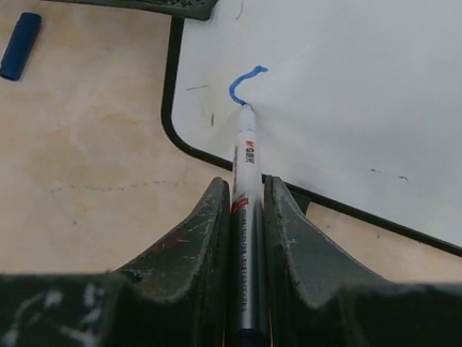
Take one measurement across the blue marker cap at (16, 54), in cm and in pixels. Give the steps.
Real size ≈ 4.3 cm
Opposite edges: (7, 78), (33, 12)
Size in the image = √((33 − 7)² + (78 − 12)²) = 71 px
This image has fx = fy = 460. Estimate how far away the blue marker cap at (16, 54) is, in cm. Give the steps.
Depth = focal length × real size / size in the image = 460 × 4.3 / 71 = 27.9 cm
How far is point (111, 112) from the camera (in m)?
0.267
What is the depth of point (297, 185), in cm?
23.9
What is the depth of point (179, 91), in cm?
23.4
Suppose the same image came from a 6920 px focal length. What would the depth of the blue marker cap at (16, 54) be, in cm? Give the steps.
Depth = focal length × real size / size in the image = 6920 × 4.3 / 71 = 419.1 cm
